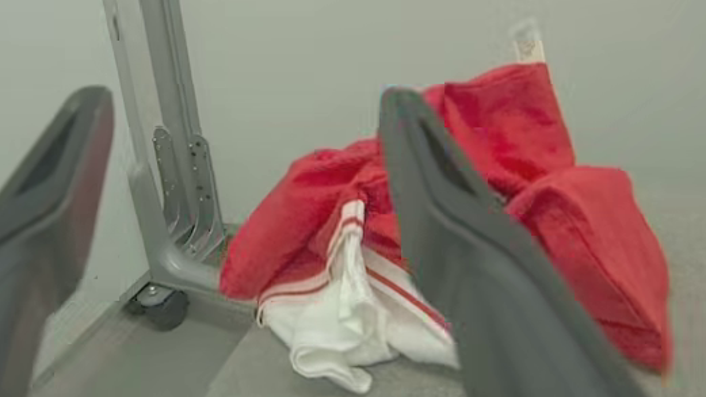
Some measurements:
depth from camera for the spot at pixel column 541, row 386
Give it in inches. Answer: approximately 2.9 in
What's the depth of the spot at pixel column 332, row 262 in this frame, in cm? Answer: approximately 38.6 cm
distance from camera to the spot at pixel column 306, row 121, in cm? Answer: approximately 88.5 cm
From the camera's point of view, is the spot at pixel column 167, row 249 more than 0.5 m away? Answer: yes
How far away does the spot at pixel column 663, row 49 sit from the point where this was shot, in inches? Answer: approximately 28.6 in
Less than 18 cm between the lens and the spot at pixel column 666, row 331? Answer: no
